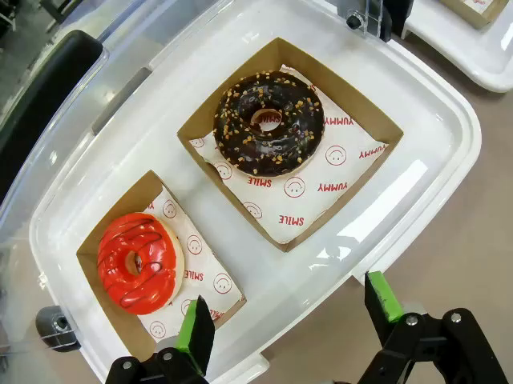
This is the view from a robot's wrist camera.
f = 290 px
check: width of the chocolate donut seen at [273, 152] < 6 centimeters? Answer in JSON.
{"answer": false}
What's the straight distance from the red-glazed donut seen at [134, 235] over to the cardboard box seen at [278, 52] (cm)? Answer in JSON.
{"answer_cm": 21.0}
